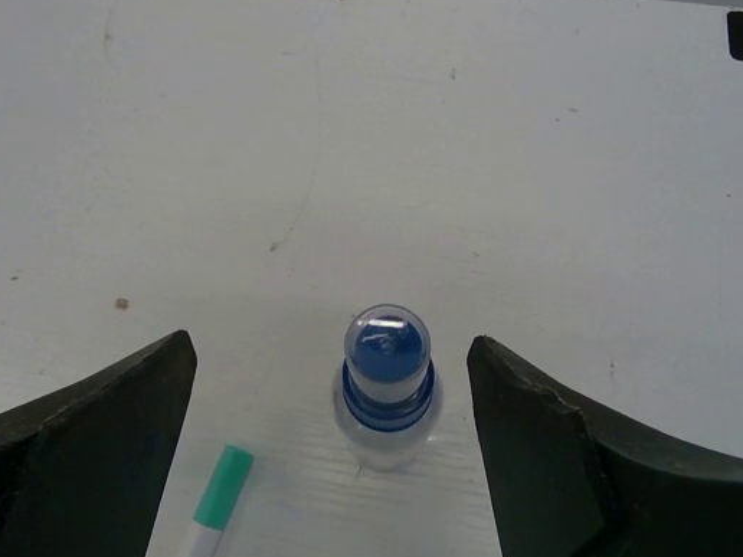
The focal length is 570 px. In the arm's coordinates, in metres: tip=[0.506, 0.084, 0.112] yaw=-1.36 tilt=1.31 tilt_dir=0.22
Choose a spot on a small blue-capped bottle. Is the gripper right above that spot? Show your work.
Small blue-capped bottle: at (389, 387)
Where the gripper would land: (349, 418)
Offset right in the image ≈ 0.016 m
Offset up in the image ≈ -0.017 m, after correcting for the viewing angle (in raw pixels, the point is above the landing spot)
Image right, in the arm's axes = (cos(yaw), sin(yaw)) = (cos(-1.36), sin(-1.36)) = (0.209, -0.978)
Image up, in the arm's axes = (-sin(yaw), cos(yaw)) = (0.978, 0.209)
Move = offset right * image right + offset up * image up = 0.016 * (0.209, -0.978) + (-0.017) * (0.978, 0.209) = (-0.013, -0.019) m
New position = tip + move = (0.506, 0.084) + (-0.013, -0.019) = (0.493, 0.065) m
Length of the move = sqrt((-0.013)^2 + (-0.019)^2) = 0.023 m
Lined up (within 0.02 m)? 0.023 >= 0.02, so no
